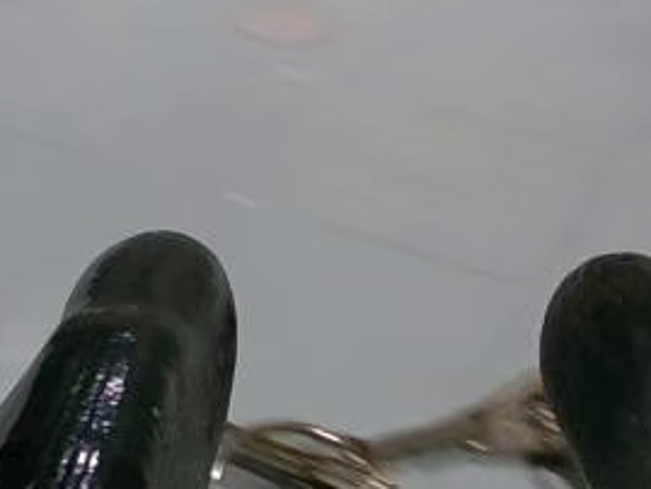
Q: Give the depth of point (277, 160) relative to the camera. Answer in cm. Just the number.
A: 34.1
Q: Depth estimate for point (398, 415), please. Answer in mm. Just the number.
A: 228
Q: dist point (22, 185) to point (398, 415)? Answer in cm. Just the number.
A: 14.4
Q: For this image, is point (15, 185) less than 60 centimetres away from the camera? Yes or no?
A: Yes
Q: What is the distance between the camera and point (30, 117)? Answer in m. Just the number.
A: 0.343
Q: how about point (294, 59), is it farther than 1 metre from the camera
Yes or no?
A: No
